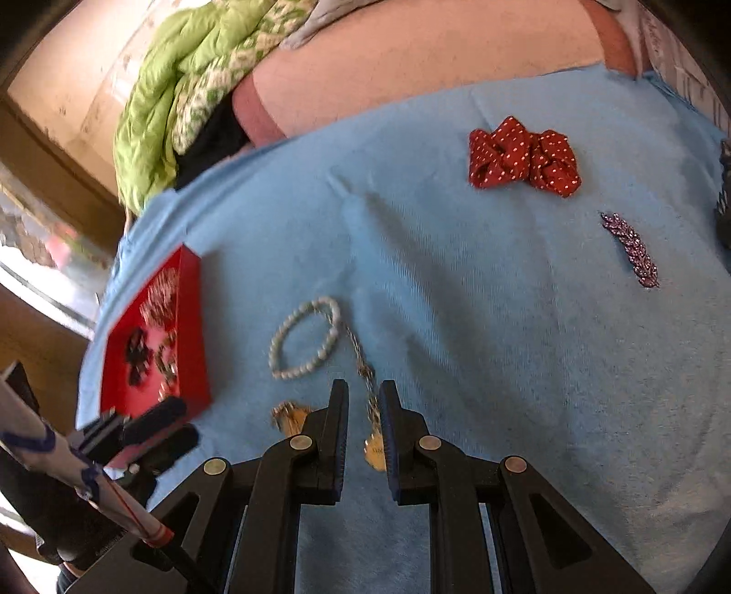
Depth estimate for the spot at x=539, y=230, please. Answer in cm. Approximately 15.2 centimeters.
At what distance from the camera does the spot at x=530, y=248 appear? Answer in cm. Approximately 15.1 centimeters.
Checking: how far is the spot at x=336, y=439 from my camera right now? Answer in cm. Approximately 8.4 centimeters.
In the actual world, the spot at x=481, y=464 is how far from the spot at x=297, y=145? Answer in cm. Approximately 47.7 centimeters.
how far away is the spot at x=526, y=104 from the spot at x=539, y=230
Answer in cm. Approximately 21.9 centimeters.
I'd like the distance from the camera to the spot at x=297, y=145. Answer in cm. Approximately 39.2 centimeters.
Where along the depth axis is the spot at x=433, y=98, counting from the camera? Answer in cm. Approximately 30.0 centimeters.
